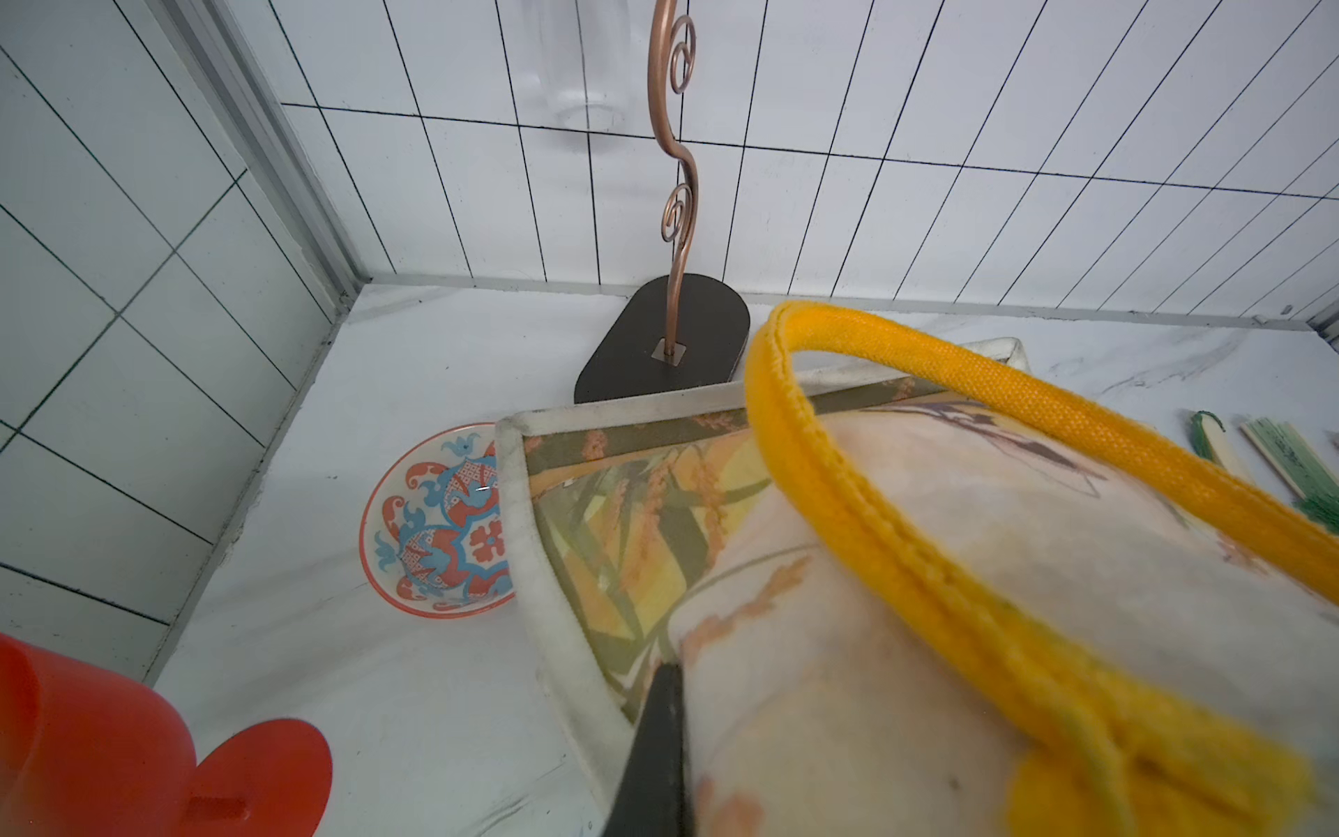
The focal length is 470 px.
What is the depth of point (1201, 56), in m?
0.370
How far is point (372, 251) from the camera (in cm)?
45.7
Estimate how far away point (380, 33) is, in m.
0.334
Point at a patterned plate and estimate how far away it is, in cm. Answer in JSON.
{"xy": [429, 533], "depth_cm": 30.1}
